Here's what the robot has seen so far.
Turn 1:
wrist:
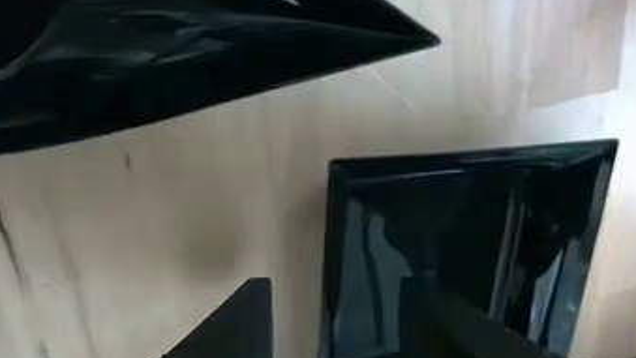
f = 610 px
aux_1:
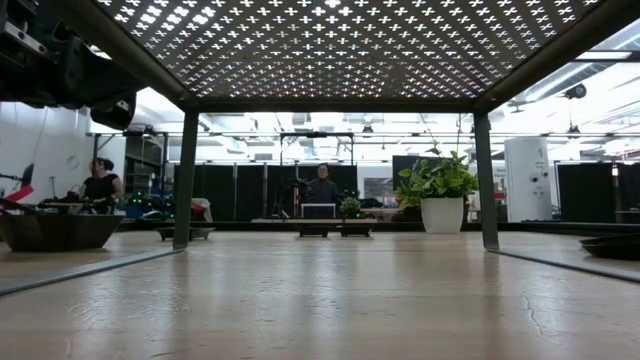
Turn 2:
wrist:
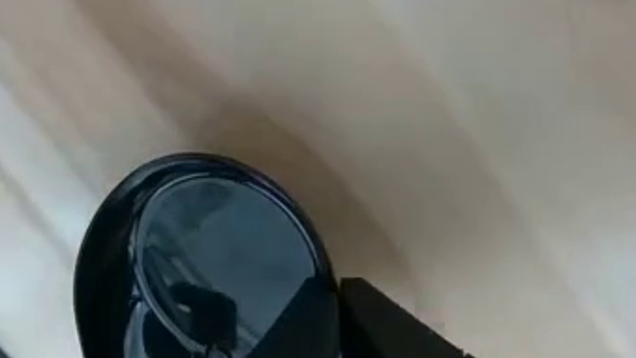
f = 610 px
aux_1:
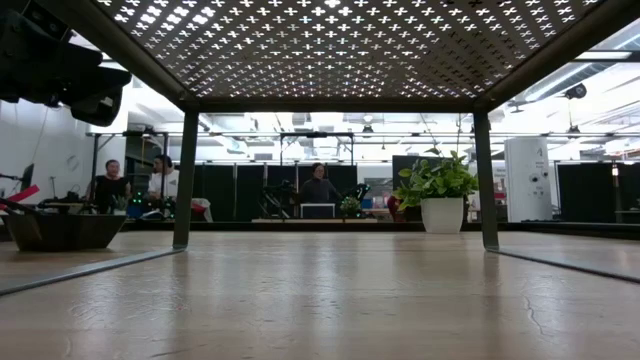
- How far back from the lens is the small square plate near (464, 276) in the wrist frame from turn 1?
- About 13.7 cm.
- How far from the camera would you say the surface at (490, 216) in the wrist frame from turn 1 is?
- About 13.5 cm.
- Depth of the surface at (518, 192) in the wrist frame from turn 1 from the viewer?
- About 13.6 cm.
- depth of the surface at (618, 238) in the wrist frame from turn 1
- About 16.0 cm.
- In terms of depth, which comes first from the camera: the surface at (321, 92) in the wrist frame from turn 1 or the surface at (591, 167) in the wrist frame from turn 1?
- The surface at (321, 92) in the wrist frame from turn 1.
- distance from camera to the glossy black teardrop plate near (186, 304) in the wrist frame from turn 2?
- About 12.3 cm.
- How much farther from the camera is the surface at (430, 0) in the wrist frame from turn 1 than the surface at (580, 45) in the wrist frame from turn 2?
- 2.7 cm.
